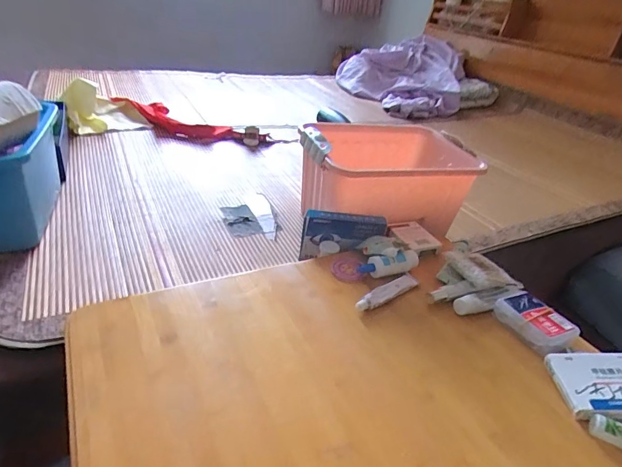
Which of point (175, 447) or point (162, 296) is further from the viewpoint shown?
point (162, 296)

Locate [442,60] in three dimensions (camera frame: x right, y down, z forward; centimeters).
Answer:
(62.0, -81.5, 194.4)

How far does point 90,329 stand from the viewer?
462mm

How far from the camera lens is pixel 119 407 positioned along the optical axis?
38.9cm

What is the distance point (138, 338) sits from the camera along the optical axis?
1.515 ft

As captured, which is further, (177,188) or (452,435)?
(177,188)

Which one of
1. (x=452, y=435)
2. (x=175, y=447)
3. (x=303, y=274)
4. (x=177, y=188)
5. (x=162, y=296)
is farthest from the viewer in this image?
(x=177, y=188)

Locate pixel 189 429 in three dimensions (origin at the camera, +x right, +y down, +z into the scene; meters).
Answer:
(-0.111, 0.179, 0.377)

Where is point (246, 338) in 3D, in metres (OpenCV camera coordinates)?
(-0.076, 0.123, 0.482)

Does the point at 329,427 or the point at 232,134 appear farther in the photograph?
the point at 232,134

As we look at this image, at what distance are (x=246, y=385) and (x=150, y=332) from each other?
0.431 feet

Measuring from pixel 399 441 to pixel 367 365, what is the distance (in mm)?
90

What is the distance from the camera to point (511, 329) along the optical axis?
1.754 feet

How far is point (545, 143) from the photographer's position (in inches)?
64.41

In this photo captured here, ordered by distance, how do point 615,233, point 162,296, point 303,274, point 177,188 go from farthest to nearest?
point 615,233, point 177,188, point 303,274, point 162,296

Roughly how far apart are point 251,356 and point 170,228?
0.367 meters

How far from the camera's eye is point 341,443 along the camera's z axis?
1.237ft

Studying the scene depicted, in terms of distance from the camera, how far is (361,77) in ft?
6.253

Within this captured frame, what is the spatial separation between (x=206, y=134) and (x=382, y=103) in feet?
2.861

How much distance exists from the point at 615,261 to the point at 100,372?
3.590 feet

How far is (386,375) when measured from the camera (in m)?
0.451

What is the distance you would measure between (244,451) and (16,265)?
46.4cm

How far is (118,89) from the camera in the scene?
60.82 inches
